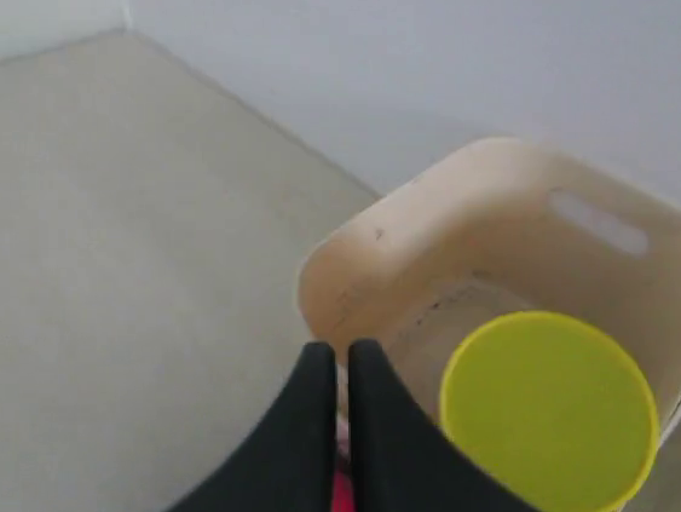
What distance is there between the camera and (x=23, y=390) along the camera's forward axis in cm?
42.0

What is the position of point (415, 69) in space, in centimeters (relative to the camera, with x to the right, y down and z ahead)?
(6.3, -15.7, 49.5)

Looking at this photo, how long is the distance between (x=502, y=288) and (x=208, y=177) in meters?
0.308

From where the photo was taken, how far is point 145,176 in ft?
1.960

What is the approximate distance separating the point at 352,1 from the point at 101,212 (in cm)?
29.5

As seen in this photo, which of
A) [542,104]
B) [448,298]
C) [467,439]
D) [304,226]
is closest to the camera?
[467,439]

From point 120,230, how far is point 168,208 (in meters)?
0.049

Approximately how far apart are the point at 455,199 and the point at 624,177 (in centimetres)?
11.7

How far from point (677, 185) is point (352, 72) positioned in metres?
0.293

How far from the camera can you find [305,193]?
59.8 cm

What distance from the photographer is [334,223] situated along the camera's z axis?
0.568 m

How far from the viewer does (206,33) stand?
69.0 centimetres

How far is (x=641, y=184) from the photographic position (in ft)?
1.349

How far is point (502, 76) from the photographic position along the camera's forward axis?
0.443m

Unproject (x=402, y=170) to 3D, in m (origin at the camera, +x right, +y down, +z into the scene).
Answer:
(0.060, -0.083, 0.572)

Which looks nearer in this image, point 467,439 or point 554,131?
point 467,439

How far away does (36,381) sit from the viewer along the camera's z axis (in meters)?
0.425

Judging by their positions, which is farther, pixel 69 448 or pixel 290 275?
pixel 290 275

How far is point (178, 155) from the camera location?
2.057 feet

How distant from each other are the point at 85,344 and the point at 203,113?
335 mm

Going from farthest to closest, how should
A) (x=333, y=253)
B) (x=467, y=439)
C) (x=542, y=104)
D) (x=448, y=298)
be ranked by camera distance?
1. (x=448, y=298)
2. (x=542, y=104)
3. (x=333, y=253)
4. (x=467, y=439)

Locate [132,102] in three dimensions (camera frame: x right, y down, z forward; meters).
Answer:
(-0.243, -0.180, 0.695)

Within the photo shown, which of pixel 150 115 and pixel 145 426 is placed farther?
pixel 150 115
